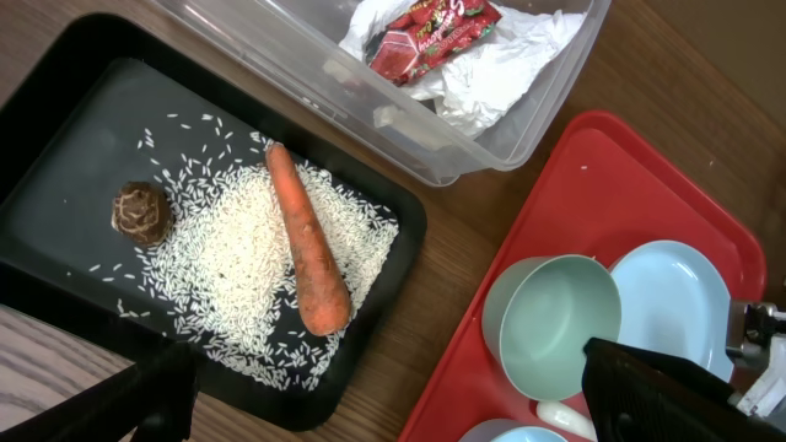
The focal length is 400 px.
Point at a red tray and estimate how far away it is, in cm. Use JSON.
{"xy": [612, 201], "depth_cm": 40.0}
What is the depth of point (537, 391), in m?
0.327
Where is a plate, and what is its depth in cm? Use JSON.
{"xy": [676, 296], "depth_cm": 41.1}
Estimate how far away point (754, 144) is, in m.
0.469
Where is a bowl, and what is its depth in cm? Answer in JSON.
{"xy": [553, 307], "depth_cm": 36.9}
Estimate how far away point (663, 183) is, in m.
0.420
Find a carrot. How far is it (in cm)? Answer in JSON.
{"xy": [323, 295], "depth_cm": 27.8}
